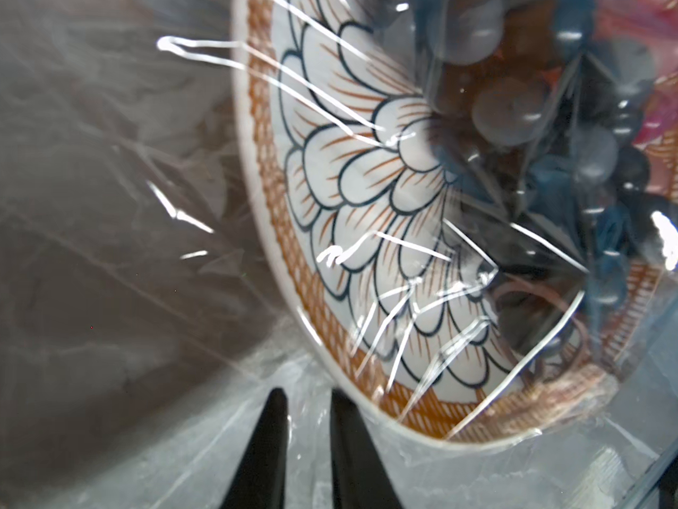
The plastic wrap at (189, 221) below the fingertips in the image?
no
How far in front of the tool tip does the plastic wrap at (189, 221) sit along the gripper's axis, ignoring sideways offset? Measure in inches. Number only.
0.9
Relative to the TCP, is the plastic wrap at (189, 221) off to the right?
no
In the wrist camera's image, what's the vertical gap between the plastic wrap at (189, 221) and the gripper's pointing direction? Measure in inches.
up by 1.5
